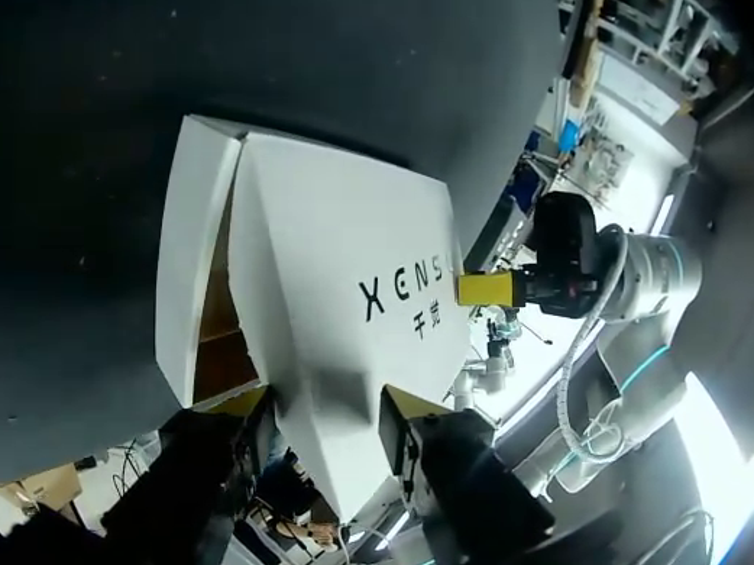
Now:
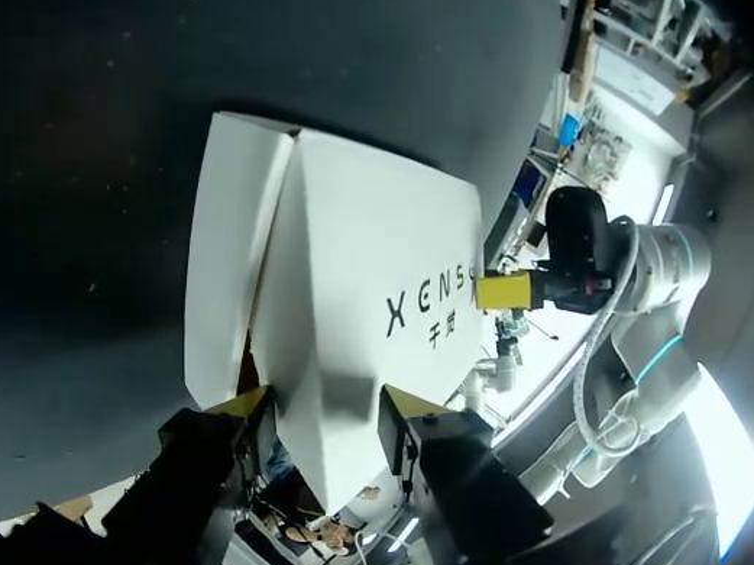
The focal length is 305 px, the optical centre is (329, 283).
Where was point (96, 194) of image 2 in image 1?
[90, 184]
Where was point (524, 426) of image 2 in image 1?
[514, 430]
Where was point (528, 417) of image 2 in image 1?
[519, 422]
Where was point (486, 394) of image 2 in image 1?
[476, 395]
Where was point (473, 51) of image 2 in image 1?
[452, 54]
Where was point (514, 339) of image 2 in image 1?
[506, 341]
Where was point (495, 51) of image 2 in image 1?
[478, 54]
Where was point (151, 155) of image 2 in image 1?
[136, 153]
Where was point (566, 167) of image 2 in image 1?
[566, 172]
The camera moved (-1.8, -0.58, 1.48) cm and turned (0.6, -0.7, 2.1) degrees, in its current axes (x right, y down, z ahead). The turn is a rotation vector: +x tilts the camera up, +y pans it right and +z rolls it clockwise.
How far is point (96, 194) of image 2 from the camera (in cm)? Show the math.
Match in image 1: (90, 184)
Lens distortion: too large to triangulate
Estimated depth: about 7.0 cm
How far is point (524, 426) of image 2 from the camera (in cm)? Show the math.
Match in image 1: (514, 430)
Lens distortion: too large to triangulate
Estimated depth: about 367.1 cm
